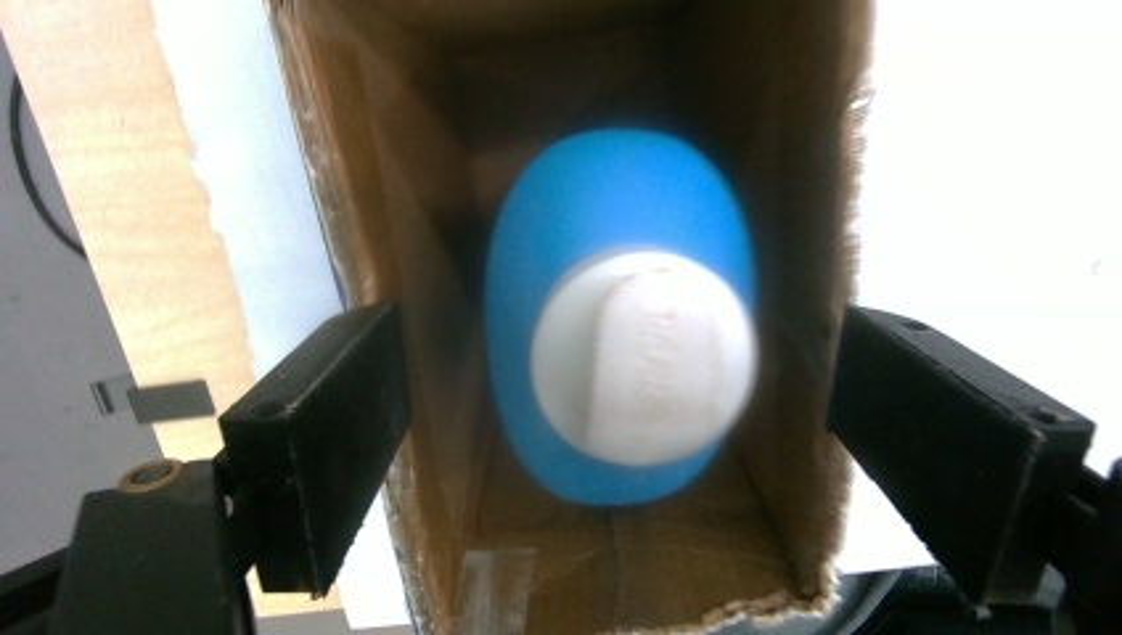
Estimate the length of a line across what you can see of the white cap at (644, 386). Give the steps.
True size ≈ 3.2 cm
Endpoints: (644, 252), (644, 464)
Size in the image = 464 - 252 = 212 px
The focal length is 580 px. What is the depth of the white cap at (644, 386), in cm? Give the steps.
Depth = focal length * true size / size in the image = 580 * 3.2 / 212 = 8.8 cm
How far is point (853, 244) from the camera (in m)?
0.108
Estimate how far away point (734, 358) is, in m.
0.081
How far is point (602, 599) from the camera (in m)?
0.143
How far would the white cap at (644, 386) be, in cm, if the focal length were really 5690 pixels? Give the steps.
Depth = focal length * true size / size in the image = 5690 * 3.2 / 212 = 85.9 cm
